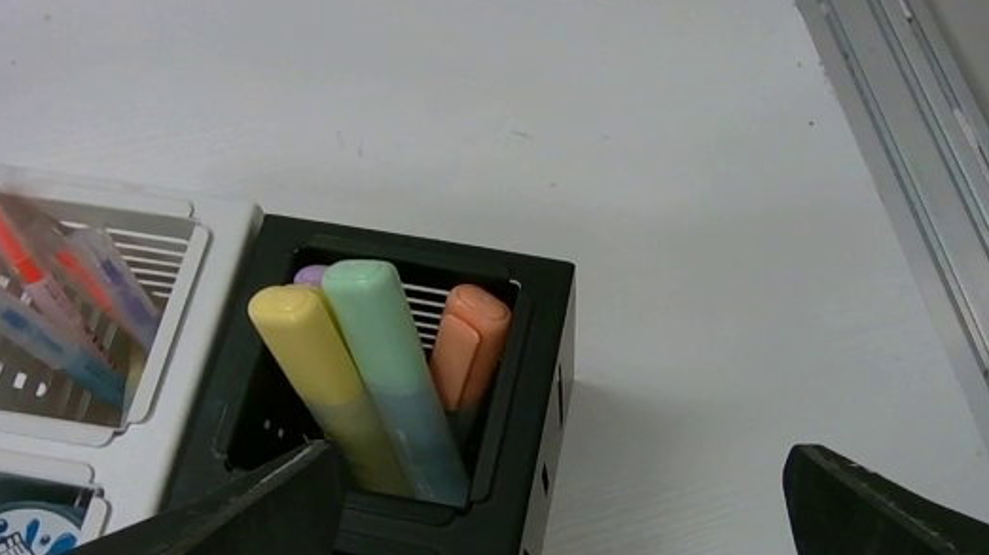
Input: How far does the black holder near column 520, row 529 sit to either side of the jaws? (in cm) A rough figure will do.
Output: left by 1 cm
Input: What is the current distance between the fingertips and the yellow marker near column 321, row 389?
1: 12 cm
2: 47 cm
3: 30 cm
4: 19 cm
Output: 1: 12 cm
